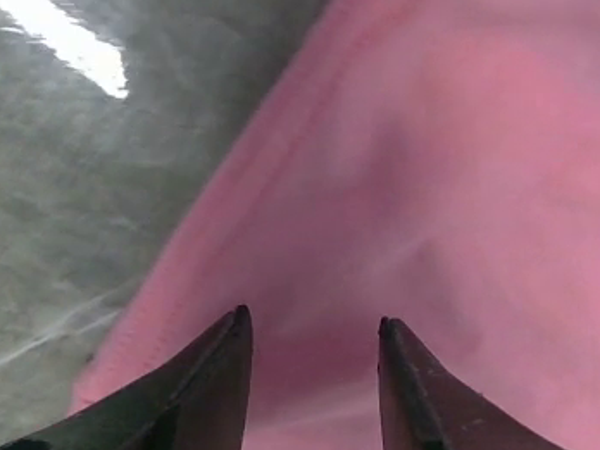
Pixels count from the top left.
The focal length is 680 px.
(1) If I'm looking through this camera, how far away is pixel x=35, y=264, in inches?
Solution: 5.9
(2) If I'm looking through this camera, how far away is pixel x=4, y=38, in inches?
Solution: 5.1
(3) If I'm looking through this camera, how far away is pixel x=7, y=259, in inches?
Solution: 5.9
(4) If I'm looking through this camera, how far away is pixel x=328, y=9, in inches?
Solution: 5.1
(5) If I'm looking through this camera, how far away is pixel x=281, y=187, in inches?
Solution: 5.7
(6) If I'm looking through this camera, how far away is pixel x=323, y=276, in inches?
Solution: 6.1
